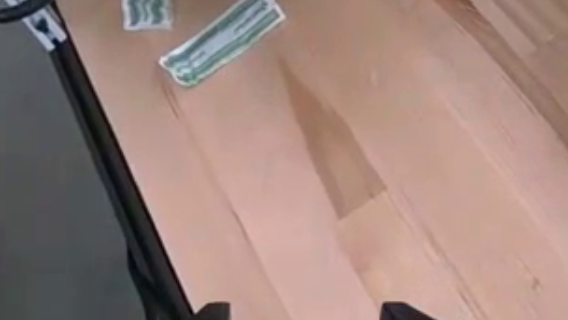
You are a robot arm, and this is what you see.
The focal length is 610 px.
Operator: Tell which is farther away: the surface at column 165, row 171 or the surface at column 303, row 304. Return JSON.
Robot: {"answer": "surface at column 165, row 171"}
Operator: Out of the surface at column 553, row 148 and the surface at column 251, row 227, which one is the farther away? Return JSON.
Robot: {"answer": "surface at column 251, row 227"}
Operator: What is the depth value of the surface at column 307, row 6, in cm? Return JSON.
Robot: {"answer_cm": 39.0}
Operator: The surface at column 354, row 49 vs the surface at column 86, row 176: is the first one nearer the camera? Return JSON.
Robot: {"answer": true}
Operator: Quick check: how far is the surface at column 553, row 148 from the surface at column 251, row 227, in cm? Return JSON.
Robot: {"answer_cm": 16.6}
